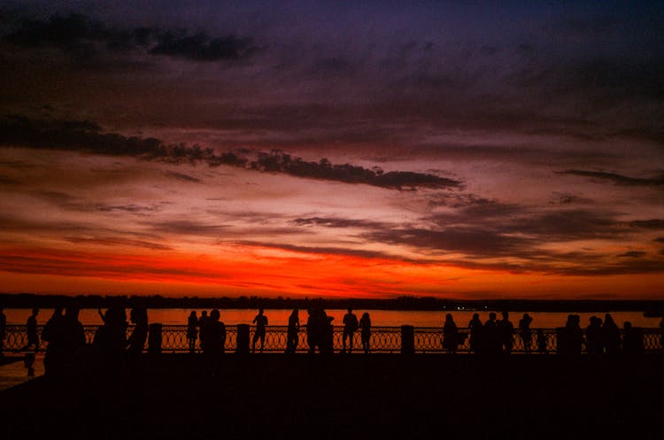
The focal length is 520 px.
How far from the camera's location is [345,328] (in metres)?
22.4

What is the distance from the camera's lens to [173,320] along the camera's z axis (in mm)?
77625

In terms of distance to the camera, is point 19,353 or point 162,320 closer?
point 19,353

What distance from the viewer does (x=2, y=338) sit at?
1983cm

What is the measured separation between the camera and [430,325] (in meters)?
76.8

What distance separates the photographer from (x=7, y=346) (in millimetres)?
32156

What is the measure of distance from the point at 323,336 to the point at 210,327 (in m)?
3.74

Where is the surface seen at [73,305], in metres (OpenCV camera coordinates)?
(-5.89, 1.95, 11.88)

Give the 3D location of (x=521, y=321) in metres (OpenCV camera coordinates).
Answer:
(8.65, 4.66, 23.91)

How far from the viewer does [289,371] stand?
17297 mm

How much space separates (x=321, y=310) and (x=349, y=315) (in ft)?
18.3

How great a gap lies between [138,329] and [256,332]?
26.4ft

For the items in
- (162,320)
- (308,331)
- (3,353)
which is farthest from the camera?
(162,320)

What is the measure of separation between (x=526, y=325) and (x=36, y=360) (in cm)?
2142

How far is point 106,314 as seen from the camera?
500 inches

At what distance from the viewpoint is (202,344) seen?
1853 centimetres

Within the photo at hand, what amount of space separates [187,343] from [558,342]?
30.2 m

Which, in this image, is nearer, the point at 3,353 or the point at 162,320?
the point at 3,353

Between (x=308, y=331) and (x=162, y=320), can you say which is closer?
(x=308, y=331)

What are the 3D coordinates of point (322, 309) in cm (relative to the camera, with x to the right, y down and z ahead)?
(-31, 300, 1753)

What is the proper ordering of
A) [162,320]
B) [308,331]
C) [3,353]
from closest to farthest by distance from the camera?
[308,331]
[3,353]
[162,320]

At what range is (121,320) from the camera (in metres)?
12.8

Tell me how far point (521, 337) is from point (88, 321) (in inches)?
2295
